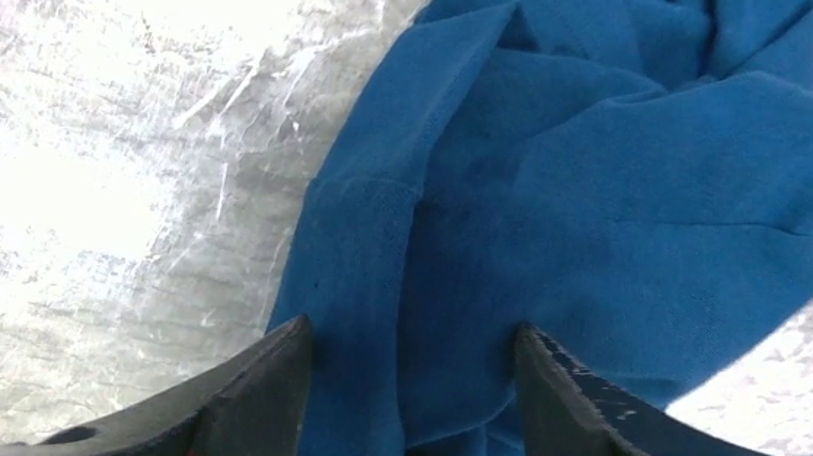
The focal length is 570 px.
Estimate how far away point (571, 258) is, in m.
0.147
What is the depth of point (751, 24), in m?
0.205
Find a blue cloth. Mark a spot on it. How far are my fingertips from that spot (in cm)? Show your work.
Where the fingertips would meet: at (412, 335), depth ≈ 14.9 cm
Blue cloth: at (601, 165), depth ≈ 15.2 cm
Ahead = object depth − fingertip depth = 15.2 − 14.9 = 0.3 cm
Right of the fingertips ≈ 5.0 cm
Down from the fingertips ≈ -4.5 cm
Total distance = √(ahead² + right² + down²) = √(0.3² + 5.0² + (-4.5)²) = 6.7 cm
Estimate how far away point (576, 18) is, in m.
0.188
